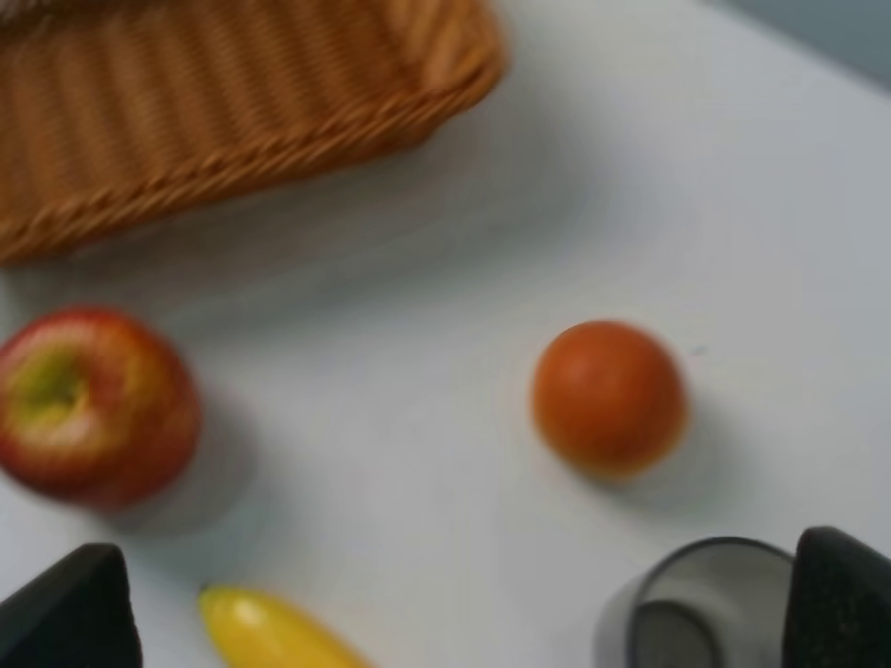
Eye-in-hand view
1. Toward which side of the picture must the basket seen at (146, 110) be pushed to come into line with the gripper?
right
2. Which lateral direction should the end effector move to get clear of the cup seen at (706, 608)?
left
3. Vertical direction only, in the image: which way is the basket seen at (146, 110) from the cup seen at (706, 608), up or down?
up
